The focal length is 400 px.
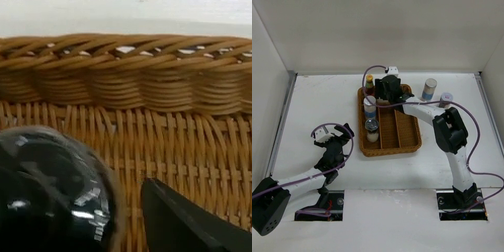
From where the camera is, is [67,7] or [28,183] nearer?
[28,183]

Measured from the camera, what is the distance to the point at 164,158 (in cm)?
23.7

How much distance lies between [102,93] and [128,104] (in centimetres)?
1.8

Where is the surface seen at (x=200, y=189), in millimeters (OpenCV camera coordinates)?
(41, 36, 232)

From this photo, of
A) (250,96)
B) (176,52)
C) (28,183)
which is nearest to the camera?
(28,183)

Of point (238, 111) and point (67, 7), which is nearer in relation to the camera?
point (238, 111)

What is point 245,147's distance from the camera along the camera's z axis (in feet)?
0.773

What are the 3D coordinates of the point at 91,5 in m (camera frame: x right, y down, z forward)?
(-0.023, -0.081, 0.270)

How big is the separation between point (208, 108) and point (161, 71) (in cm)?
4.5

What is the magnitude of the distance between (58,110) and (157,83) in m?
0.065

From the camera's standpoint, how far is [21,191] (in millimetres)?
93

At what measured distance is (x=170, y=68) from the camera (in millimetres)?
198

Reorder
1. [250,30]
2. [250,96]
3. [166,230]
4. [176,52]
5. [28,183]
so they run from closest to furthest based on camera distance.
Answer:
[28,183]
[166,230]
[176,52]
[250,96]
[250,30]

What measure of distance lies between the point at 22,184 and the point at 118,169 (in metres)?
0.142

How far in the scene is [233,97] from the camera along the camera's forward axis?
22.2 centimetres

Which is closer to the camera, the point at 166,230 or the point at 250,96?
the point at 166,230

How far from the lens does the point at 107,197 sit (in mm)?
127

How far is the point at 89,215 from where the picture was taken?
11.8 centimetres

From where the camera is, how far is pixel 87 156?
13.0 cm

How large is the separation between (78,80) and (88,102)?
25 mm

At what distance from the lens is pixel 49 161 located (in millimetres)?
120

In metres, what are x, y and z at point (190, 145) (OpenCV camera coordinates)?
(0.036, 0.011, 0.237)

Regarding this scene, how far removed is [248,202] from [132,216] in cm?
6.4
